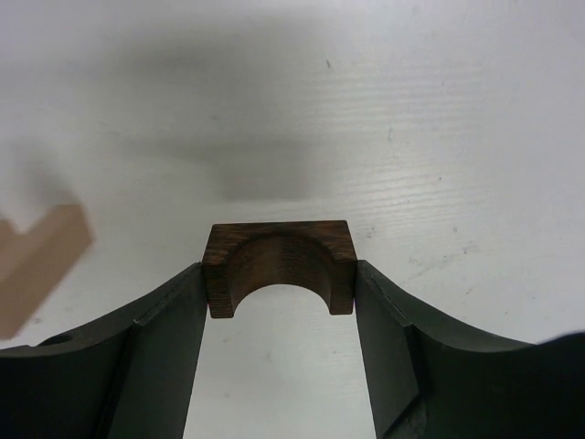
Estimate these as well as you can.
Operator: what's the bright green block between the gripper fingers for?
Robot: the block between the fingers is actually dark brown, not green, and i can't tell what it's for.
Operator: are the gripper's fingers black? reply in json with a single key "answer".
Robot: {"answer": "yes"}
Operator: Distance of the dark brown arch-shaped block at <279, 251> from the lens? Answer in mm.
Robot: 152 millimetres.
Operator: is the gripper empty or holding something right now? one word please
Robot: holding
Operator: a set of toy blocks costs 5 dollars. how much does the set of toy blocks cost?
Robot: 5 dollars
